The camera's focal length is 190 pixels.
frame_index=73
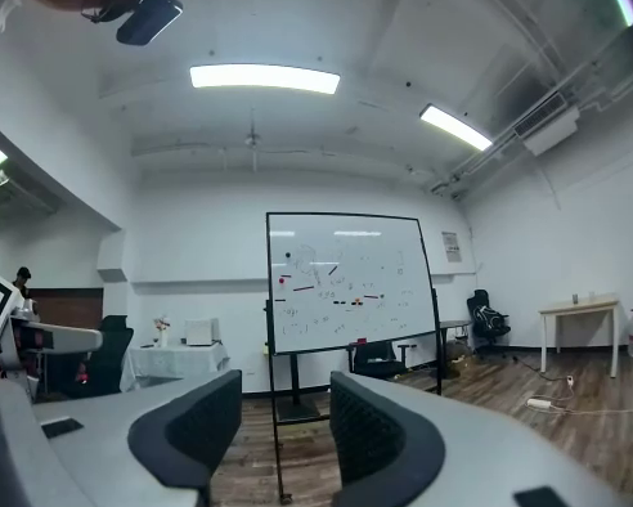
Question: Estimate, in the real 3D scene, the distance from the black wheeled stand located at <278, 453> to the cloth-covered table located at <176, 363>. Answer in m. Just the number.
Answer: 1.22

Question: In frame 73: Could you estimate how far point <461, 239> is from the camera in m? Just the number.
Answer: 3.71

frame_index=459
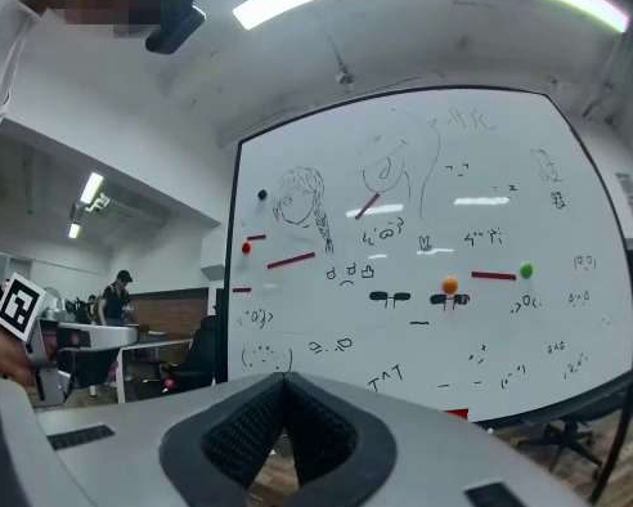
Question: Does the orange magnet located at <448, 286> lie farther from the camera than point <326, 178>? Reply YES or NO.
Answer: NO

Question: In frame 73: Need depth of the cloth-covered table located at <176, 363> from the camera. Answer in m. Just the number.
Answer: 1.35

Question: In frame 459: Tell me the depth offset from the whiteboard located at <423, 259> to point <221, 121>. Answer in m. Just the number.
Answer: 1.69

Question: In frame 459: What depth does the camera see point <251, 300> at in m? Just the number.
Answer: 0.48

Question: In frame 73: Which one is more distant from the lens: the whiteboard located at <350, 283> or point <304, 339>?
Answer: whiteboard located at <350, 283>

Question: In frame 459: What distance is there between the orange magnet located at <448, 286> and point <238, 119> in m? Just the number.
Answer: 2.75

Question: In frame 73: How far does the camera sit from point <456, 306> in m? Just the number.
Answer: 3.27

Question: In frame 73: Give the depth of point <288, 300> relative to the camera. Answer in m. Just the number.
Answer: 1.18

